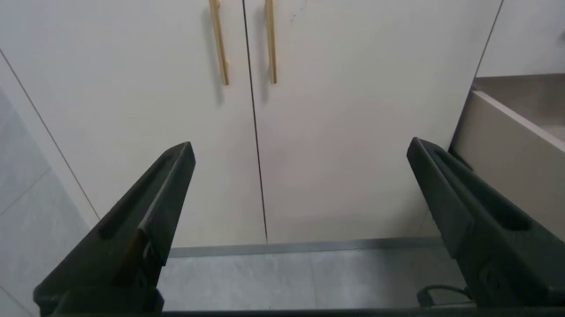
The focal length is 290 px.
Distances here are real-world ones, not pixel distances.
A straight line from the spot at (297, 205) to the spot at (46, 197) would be 52.0 cm long.
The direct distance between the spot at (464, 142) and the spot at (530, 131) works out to 15.3 cm.
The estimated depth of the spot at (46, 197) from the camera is 55.0 cm.
